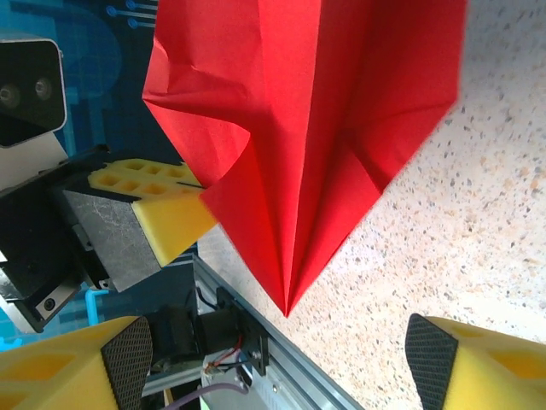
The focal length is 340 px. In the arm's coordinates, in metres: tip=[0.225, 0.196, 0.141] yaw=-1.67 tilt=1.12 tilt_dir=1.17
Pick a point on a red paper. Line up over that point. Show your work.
Red paper: at (240, 104)
Spot straight below the gripper: (539, 256)
Gap right in the picture ≈ -0.052 m
Gap up in the picture ≈ 0.067 m
Picture right, in the arm's axes = (cos(yaw), sin(yaw)) = (cos(-1.67), sin(-1.67)) = (-0.099, -0.995)
Picture up, in the arm's axes = (-sin(yaw), cos(yaw)) = (0.995, -0.099)
Move = gap right * picture right + gap up * picture up = -0.052 * (-0.099, -0.995) + 0.067 * (0.995, -0.099) = (0.072, 0.045) m
New position = tip + move = (0.225, 0.196) + (0.072, 0.045) = (0.297, 0.241) m
Length of the move = sqrt(0.072^2 + 0.045^2) = 0.085 m
Lined up to begin with (within 0.02 m)? 0.085 >= 0.02, so no
